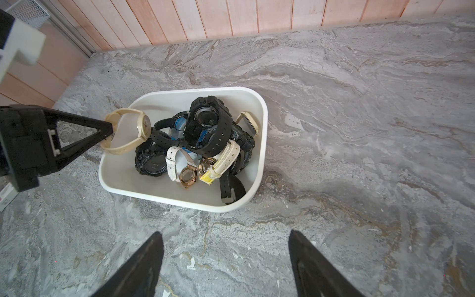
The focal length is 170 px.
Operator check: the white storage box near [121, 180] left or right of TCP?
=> Left.
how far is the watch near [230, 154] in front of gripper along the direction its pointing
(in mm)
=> 110 mm from the fingertips.
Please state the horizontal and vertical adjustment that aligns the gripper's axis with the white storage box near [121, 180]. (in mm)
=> It's 168 mm left and 72 mm down.
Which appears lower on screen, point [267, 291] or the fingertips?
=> Point [267, 291] is lower in the 2D image.
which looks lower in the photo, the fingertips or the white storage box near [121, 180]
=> The fingertips are lower in the photo.
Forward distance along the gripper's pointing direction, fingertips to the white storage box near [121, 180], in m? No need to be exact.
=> Approx. 0.15 m.
